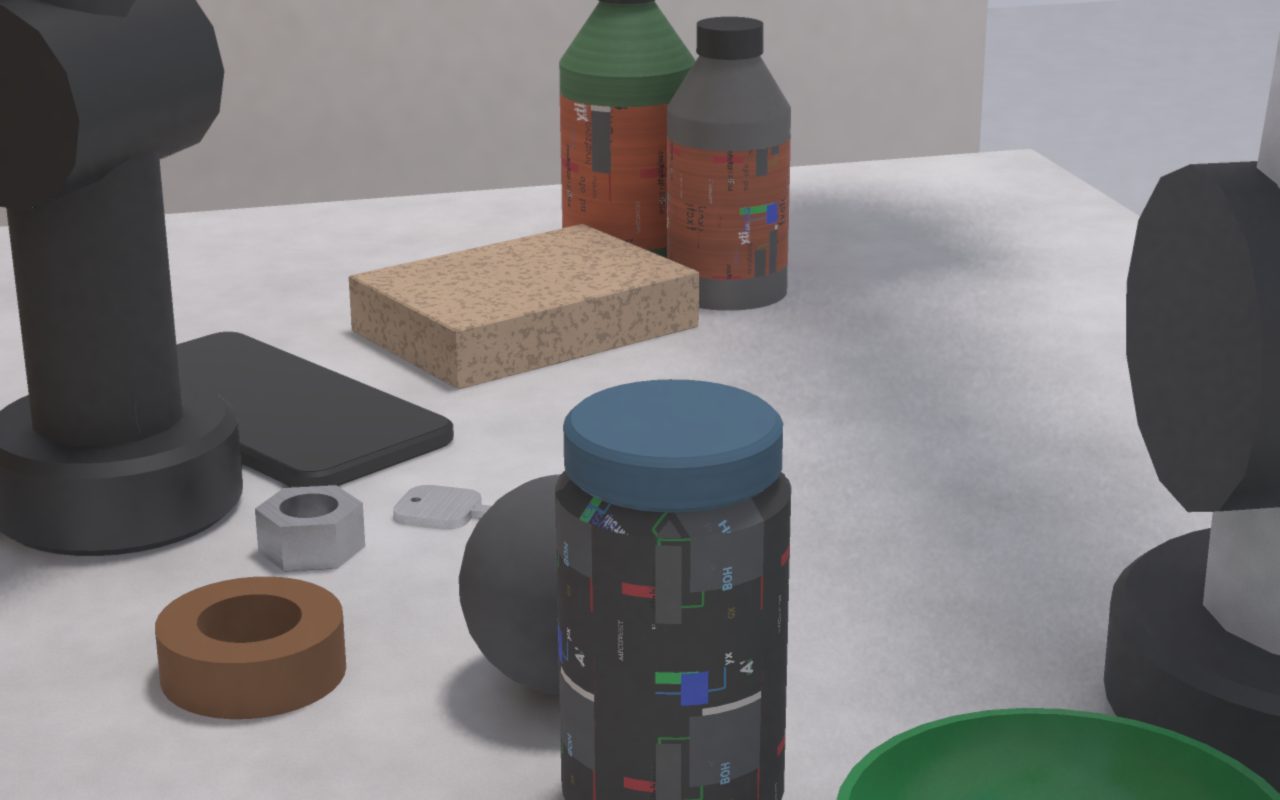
Set the gripper width for the roll of tape at <251, 668>: how wide is it? Measure in inches. Digits only. -> 2.2
What's the span of the bottle at <730, 169> along its longest direction? Measure in inches. Digits only. -> 5.2
Jaw opening for the nut at <310, 528>? Measure in inches. Digits only. -> 1.4
Could you figure out which of the jar at <673, 594> and the nut at <310, 528> is farther away? -> nut
